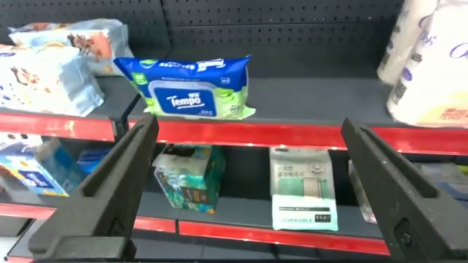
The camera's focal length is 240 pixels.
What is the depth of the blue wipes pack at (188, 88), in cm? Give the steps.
Real size ≈ 17.0 cm
Edge pixels: (136, 89), (247, 87)
Size in the image = √((247 − 136)² + (89 − 87)²) = 111 px
Depth = focal length × real size ÷ size in the image = 240 × 17.0 ÷ 111 = 36.8 cm
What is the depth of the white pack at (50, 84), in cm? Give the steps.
Real size ≈ 10.9 cm
Edge pixels: (50, 113), (52, 48)
Size in the image = √((52 − 50)² + (113 − 48)²) = 65 px
Depth = focal length × real size ÷ size in the image = 240 × 10.9 ÷ 65 = 40.2 cm
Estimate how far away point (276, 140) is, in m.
0.391
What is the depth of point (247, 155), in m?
0.794
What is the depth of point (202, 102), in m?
0.360
